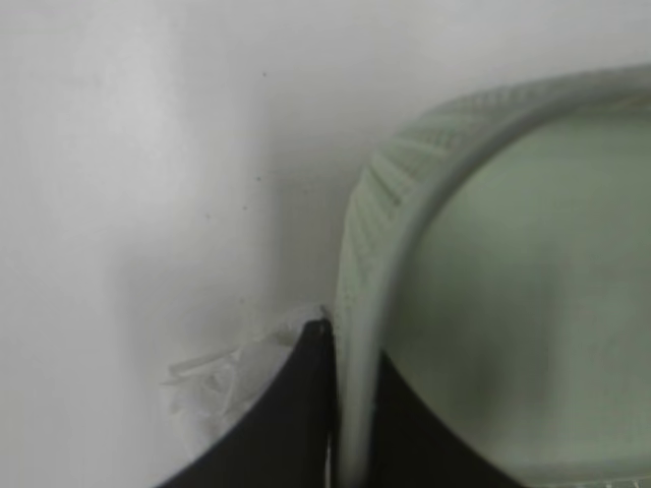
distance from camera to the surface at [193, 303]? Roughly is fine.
around 18 cm
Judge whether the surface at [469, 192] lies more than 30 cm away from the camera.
no
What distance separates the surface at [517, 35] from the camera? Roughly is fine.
around 18 cm
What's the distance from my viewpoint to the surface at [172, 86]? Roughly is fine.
around 16 cm
